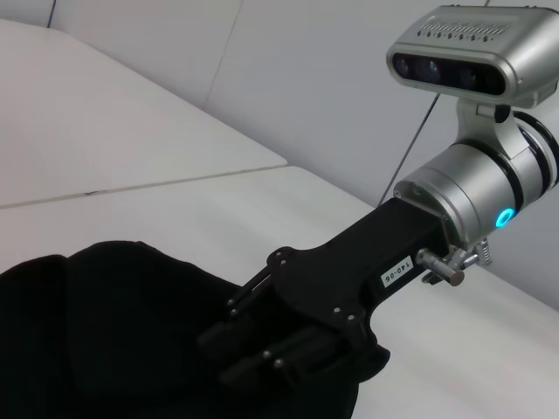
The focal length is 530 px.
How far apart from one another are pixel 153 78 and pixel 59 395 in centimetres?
84.4

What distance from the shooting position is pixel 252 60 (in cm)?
95.4

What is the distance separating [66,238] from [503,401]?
0.401m

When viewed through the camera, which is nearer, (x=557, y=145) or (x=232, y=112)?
(x=557, y=145)

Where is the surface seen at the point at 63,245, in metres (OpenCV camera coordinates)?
(-0.163, 0.026, 0.415)

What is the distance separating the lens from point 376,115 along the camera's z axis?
0.890 metres

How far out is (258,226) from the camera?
614 millimetres

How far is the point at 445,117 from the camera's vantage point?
848 millimetres

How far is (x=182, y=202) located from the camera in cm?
58.5

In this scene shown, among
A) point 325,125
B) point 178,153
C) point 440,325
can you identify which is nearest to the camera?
point 440,325

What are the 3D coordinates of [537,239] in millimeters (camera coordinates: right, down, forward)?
(403, 41, 821)

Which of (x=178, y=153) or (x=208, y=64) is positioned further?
(x=208, y=64)

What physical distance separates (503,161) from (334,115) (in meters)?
0.606

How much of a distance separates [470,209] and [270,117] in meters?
0.676

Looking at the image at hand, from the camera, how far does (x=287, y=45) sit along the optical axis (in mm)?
925

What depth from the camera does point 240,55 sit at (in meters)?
0.961

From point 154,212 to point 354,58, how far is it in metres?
0.503

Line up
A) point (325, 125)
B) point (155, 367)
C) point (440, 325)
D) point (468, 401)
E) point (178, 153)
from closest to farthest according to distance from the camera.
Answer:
point (155, 367)
point (468, 401)
point (440, 325)
point (178, 153)
point (325, 125)

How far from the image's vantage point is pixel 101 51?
106.8cm

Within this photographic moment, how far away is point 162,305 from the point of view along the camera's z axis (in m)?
0.378

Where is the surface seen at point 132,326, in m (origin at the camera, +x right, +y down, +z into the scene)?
(-0.092, 0.074, 0.347)

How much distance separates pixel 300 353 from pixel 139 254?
0.184 m

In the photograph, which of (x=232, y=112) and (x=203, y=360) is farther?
(x=232, y=112)
